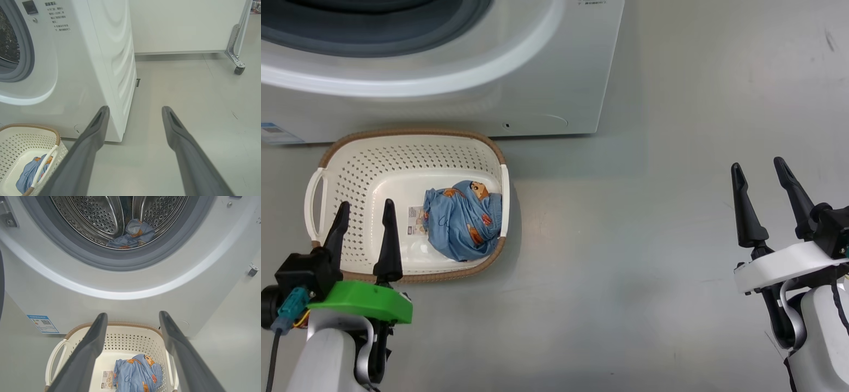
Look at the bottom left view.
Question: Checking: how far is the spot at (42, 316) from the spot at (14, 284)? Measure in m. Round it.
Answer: 0.12 metres

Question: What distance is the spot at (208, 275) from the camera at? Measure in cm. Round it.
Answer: 31 centimetres

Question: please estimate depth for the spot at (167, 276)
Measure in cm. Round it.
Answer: 35 centimetres

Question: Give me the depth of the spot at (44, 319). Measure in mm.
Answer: 415 millimetres

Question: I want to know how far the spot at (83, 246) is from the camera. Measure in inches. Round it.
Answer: 12 inches

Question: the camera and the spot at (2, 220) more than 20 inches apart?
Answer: nope

